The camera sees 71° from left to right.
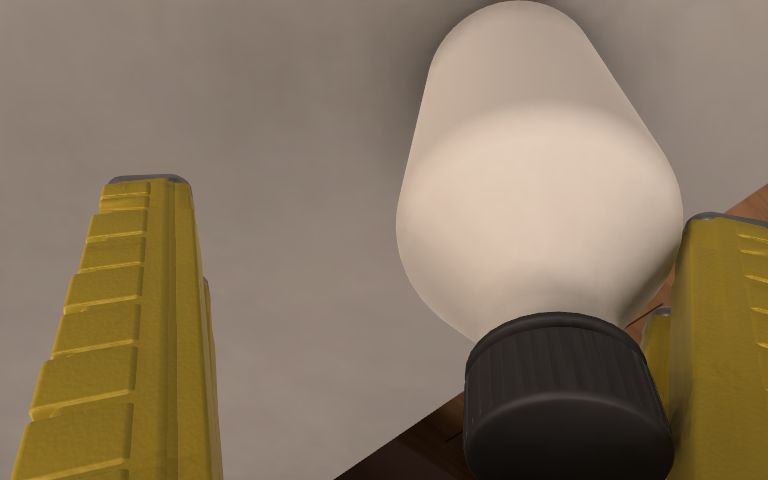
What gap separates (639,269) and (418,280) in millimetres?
50

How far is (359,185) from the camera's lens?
10.38 inches

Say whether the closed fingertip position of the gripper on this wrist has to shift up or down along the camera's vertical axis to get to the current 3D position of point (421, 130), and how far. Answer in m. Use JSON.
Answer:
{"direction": "up", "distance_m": 0.036}

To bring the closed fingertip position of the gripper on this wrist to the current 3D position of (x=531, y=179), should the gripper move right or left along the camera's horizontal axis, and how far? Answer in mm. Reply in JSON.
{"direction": "right", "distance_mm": 18}

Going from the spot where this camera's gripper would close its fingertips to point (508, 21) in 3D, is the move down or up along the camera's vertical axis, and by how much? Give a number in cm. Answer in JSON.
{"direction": "up", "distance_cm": 8.0}

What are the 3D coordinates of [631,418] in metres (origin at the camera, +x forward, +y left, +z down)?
(0.076, -0.035, 0.025)

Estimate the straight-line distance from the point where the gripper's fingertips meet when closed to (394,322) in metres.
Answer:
0.17

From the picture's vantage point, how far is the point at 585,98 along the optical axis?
0.394 ft

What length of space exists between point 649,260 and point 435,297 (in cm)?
4.7

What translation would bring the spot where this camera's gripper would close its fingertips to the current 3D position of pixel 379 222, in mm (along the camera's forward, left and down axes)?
(128, 15, -15)

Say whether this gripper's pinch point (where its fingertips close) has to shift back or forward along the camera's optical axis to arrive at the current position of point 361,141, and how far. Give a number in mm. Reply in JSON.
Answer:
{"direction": "forward", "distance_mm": 105}

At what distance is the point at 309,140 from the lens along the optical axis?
0.25m

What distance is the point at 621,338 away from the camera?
8.9 cm

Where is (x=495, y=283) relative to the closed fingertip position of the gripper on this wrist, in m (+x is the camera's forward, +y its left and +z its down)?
(-0.040, -0.010, 0.003)

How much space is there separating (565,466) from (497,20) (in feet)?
0.49

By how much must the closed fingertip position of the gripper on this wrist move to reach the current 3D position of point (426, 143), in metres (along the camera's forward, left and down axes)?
(-0.014, 0.002, -0.030)

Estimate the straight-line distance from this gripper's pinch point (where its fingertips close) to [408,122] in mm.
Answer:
115

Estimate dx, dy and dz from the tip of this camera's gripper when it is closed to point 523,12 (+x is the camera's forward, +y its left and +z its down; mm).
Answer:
(43, -37, -86)

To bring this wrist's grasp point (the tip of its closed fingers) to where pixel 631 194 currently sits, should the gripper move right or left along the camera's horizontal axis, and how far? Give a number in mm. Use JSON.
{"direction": "right", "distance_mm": 38}

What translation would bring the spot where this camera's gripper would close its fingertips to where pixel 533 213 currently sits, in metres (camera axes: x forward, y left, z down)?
(-0.040, -0.017, -0.011)
